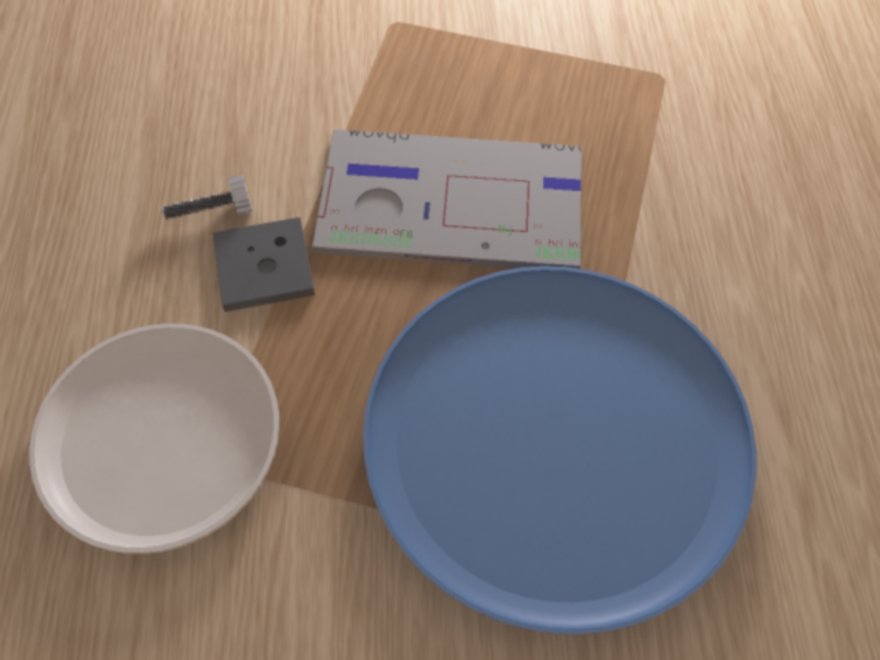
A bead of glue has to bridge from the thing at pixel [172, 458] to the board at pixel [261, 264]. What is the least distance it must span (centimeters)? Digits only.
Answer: 2.6
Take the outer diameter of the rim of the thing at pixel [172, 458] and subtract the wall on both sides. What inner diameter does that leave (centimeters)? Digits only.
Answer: 15.1
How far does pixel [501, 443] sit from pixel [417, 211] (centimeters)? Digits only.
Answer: 19.4
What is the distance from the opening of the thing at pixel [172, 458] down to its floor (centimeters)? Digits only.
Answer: 1.5
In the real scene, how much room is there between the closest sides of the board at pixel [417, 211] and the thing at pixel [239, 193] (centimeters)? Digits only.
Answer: 4.9
